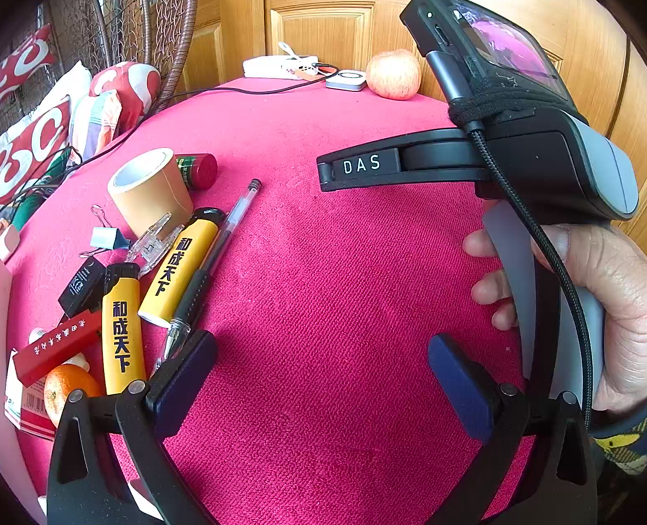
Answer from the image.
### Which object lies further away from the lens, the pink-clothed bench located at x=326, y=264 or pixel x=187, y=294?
That's the pink-clothed bench located at x=326, y=264.

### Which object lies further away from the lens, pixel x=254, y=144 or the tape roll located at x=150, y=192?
That's pixel x=254, y=144.

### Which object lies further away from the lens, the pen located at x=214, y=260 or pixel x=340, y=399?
That's the pen located at x=214, y=260.

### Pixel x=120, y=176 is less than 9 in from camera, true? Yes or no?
yes

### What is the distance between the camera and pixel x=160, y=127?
27.6 cm.

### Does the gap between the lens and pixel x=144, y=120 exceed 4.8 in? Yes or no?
yes

